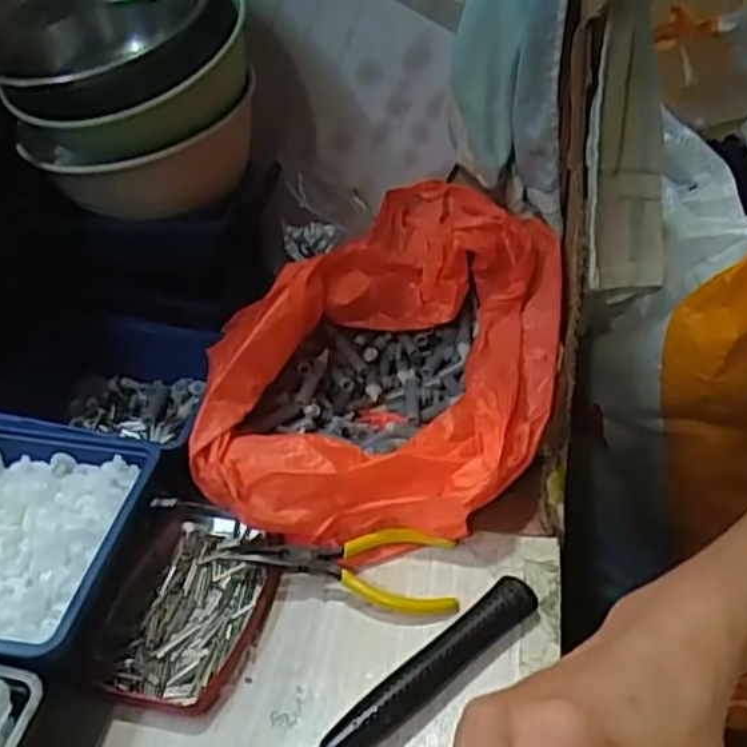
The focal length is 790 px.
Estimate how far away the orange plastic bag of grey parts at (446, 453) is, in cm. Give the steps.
Opposite edges: (209, 362), (559, 362)
Physical size across the line of sight ~ 23.2 cm
Size in the image = 559 - 209 = 350 px
Distance from the camera = focal length * physical size / size in the image = 790 * 23.2 / 350 = 52.4 cm
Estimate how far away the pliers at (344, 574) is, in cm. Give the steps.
Opposite edges: (221, 546), (453, 546)
Physical size across the line of sight ~ 12.9 cm
Size in the image = 453 - 221 = 232 px
Distance from the camera = focal length * physical size / size in the image = 790 * 12.9 / 232 = 43.9 cm
